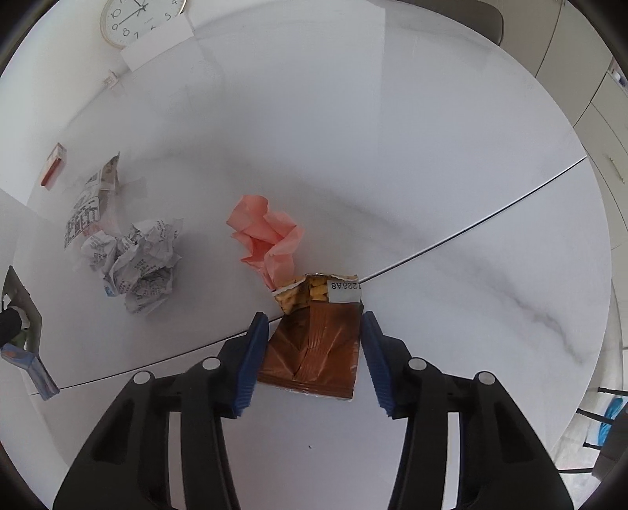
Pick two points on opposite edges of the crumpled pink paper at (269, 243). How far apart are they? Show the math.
True span ≈ 4.6 cm
Edges: (233, 209), (294, 267)
Span in the image = sqrt((294 - 233)^2 + (267 - 209)^2) = 84 px
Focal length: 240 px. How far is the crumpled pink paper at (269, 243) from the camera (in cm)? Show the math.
Depth = focal length * true span / span in the image = 240 * 4.6 / 84 = 13.1 cm
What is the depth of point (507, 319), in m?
0.114
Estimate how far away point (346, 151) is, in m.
0.162
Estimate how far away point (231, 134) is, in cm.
18.2
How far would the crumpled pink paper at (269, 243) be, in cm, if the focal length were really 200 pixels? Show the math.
Depth = focal length * true span / span in the image = 200 * 4.6 / 84 = 11.0 cm
